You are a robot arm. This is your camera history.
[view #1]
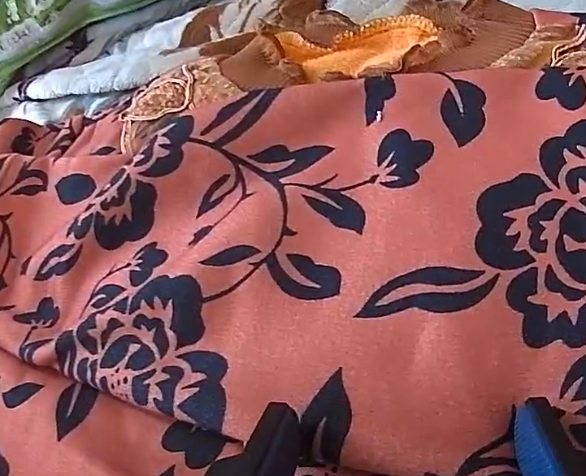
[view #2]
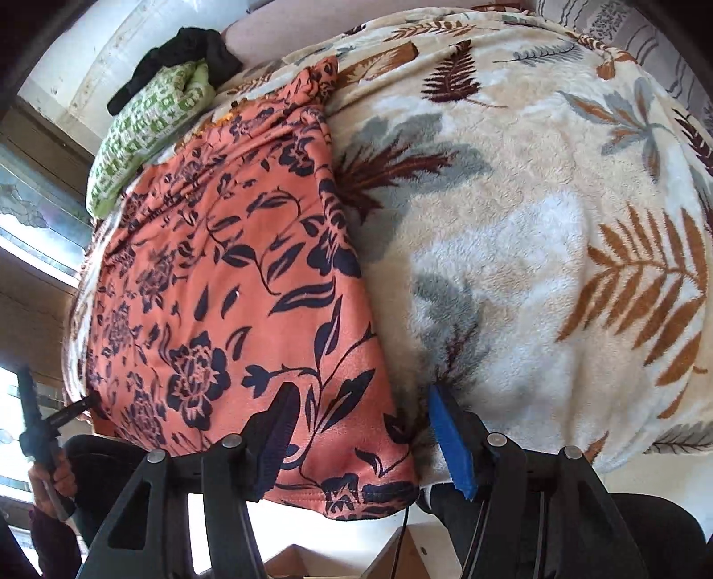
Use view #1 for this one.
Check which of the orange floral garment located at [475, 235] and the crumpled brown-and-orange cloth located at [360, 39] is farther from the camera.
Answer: That would be the crumpled brown-and-orange cloth.
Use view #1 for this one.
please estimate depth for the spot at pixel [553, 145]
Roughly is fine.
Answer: Depth: 146 mm.
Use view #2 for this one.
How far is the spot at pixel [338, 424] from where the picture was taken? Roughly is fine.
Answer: I'd estimate 119 mm.
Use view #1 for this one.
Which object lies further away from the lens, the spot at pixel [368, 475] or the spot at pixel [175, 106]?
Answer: I think the spot at pixel [175, 106].
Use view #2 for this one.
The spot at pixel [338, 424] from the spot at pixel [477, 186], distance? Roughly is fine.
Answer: It's about 154 mm.
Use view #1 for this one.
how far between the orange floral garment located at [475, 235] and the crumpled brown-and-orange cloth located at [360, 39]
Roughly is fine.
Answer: 144 mm
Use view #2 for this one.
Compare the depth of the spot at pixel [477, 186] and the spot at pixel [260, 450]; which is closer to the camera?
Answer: It looks like the spot at pixel [260, 450] is nearer.
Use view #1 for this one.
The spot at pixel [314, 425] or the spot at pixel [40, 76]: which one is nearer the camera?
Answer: Closer: the spot at pixel [314, 425]
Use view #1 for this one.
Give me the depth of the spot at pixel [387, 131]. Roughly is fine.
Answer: That's 179 mm.
